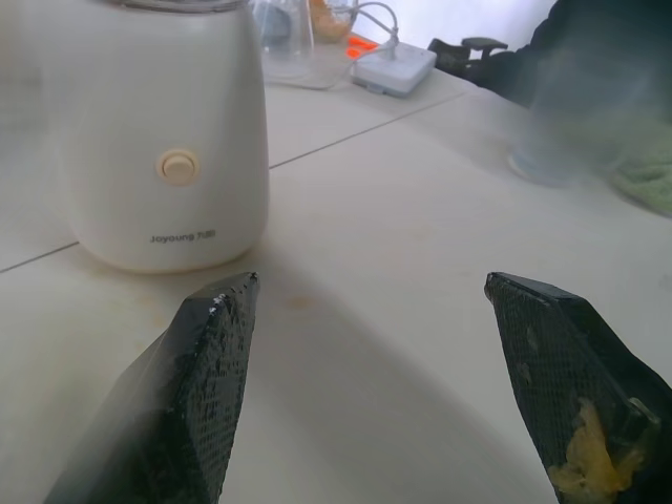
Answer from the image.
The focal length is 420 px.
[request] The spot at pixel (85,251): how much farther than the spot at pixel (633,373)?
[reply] Estimated 20.2 centimetres.
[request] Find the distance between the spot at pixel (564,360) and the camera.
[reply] Around 6.9 centimetres.
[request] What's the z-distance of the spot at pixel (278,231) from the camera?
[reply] I'd say 30.8 centimetres.
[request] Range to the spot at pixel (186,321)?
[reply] About 7.0 centimetres from the camera.
